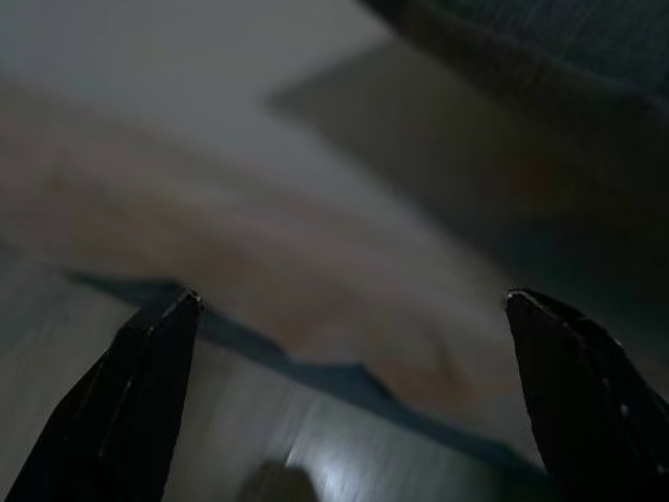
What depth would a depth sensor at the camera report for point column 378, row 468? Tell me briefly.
About 23.4 inches.
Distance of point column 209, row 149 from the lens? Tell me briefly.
Approximately 10.3 inches.
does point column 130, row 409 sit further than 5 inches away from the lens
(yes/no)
No.
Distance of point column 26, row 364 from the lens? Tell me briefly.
Depth: 22.9 inches.
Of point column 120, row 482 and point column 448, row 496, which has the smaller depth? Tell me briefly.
Point column 120, row 482.
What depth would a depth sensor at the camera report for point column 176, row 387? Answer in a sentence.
The camera is 3.8 inches from point column 176, row 387.
